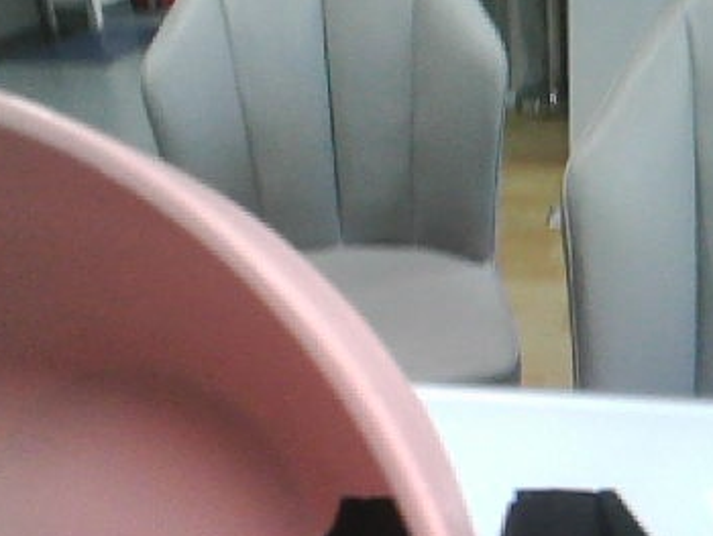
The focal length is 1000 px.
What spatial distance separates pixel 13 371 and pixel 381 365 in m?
0.07

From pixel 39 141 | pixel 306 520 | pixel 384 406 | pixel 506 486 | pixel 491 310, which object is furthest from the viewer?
pixel 491 310

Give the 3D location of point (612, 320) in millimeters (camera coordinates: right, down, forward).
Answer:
(242, 50, 932)

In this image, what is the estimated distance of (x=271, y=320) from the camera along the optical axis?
132 mm

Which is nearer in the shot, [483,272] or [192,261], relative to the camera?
[192,261]

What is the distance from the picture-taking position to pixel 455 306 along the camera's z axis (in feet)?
4.37

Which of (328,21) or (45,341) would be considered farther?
(328,21)

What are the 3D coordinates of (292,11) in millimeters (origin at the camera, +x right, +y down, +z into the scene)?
(-89, -363, 1451)

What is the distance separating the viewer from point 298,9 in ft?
4.77

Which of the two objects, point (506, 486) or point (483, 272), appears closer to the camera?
point (506, 486)

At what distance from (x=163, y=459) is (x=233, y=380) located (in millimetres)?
21

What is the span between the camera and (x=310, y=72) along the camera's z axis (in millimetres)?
1469

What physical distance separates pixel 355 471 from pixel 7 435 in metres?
0.06

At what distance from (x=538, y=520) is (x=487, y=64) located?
4.141 feet

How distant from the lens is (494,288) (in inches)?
54.09

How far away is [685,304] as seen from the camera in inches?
37.75

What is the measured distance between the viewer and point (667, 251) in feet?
3.07

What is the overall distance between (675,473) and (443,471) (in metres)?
0.42

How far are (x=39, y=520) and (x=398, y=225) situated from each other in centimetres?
136.3

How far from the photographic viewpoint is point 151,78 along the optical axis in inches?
54.07

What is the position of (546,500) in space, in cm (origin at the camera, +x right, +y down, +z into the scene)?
(2.2, 2.7, 11.3)

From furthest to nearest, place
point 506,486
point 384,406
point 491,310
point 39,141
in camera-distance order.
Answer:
point 491,310, point 506,486, point 39,141, point 384,406

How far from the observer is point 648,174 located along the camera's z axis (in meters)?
0.92
